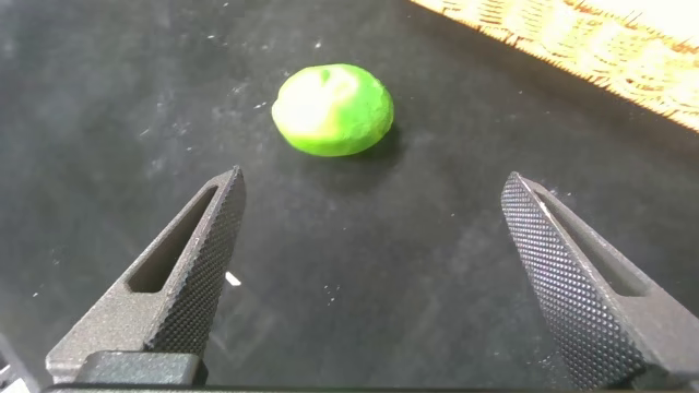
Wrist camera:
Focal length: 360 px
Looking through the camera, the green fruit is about 0.231 m away.
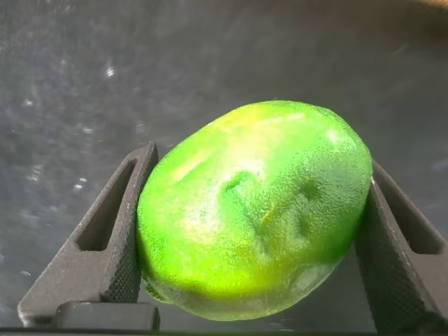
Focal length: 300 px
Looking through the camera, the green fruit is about 0.078 m away.
